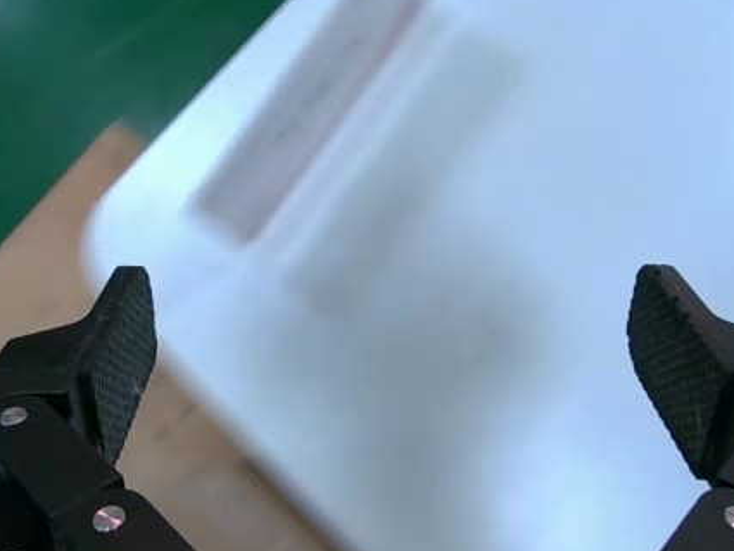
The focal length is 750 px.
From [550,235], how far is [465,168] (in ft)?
0.167

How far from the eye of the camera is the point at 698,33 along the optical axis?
365mm

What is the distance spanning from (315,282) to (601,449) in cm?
15.2

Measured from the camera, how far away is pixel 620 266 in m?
0.355

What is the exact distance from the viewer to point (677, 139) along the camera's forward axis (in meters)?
0.359

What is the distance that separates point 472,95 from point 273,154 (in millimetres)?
104

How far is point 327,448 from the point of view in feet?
1.154

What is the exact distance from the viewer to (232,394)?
35.7cm

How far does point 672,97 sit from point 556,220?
0.269 ft

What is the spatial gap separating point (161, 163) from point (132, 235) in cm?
3.9

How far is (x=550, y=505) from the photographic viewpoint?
1.138ft

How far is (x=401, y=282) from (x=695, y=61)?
0.580 ft

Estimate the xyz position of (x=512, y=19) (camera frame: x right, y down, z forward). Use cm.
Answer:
(7.1, -12.6, 36.9)

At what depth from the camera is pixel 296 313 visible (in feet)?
1.177

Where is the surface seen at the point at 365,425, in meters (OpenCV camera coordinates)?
(-0.001, 0.069, 0.352)

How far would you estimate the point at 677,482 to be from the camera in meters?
0.346

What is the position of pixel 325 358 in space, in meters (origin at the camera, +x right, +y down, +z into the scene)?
(-0.020, 0.039, 0.356)

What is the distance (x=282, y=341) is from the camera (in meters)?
0.357
